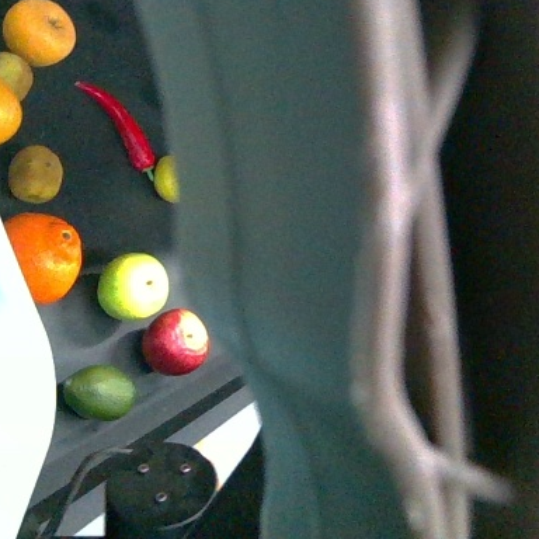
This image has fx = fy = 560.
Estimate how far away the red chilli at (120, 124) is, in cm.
75.4
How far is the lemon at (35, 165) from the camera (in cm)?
61.9
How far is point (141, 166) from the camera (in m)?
0.789
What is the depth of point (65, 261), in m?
0.542
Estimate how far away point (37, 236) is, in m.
0.527
